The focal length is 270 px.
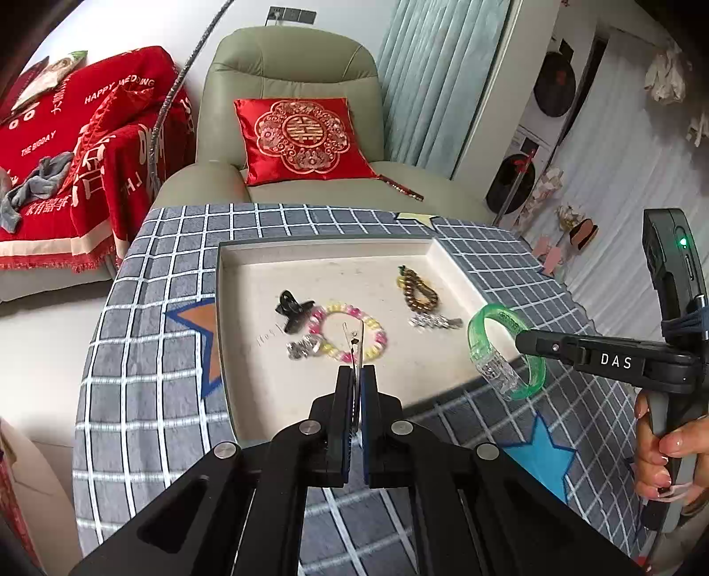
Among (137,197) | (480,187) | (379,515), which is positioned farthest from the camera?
(480,187)

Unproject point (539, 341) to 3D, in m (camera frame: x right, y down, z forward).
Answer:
(0.133, 0.028, 0.167)

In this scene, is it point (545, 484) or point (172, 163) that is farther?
point (172, 163)

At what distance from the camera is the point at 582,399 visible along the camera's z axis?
27.3cm

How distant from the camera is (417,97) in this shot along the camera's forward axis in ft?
3.031

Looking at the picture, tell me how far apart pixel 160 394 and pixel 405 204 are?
2.341 feet

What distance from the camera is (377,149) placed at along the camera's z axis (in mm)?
1037

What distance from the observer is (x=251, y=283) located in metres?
0.275

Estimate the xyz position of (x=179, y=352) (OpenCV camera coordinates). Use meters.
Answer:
(-0.159, 0.044, 0.204)

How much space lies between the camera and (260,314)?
250 millimetres

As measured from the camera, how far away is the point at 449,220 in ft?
1.695

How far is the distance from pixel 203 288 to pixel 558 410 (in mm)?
437

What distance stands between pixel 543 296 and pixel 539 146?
5.472 ft

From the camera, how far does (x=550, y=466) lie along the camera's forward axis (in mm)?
198

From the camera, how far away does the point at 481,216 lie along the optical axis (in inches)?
30.34

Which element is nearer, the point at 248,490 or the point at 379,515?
the point at 248,490

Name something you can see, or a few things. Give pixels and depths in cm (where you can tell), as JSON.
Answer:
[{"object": "pink-and-yellow bead bracelet", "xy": [377, 336]}, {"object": "brown bead bracelet", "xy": [419, 289]}, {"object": "round table", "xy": [147, 354], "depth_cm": 19.1}, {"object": "red cushion", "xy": [301, 137], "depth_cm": 71.1}, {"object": "red-covered sofa", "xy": [67, 122]}, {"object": "cream tray", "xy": [247, 319], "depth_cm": 24.3}]

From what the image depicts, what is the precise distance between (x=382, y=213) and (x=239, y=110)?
680mm
